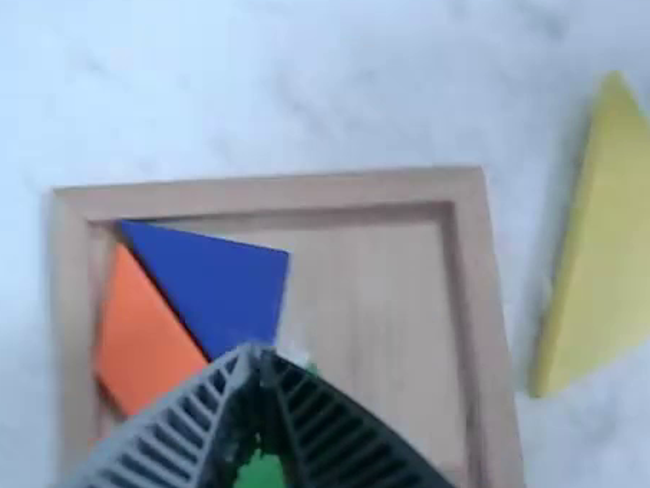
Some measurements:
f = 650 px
the tray at 267,191 vs the surface at 297,438, which is further away
A: the surface at 297,438 B: the tray at 267,191
Answer: B
From the tray at 267,191, how far is the surface at 203,197 (inches)?
Answer: 0.7 in
How far is the surface at 487,392 from where the picture was taken?
A: 7.3 in B: 3.3 in C: 15.9 in
Answer: A
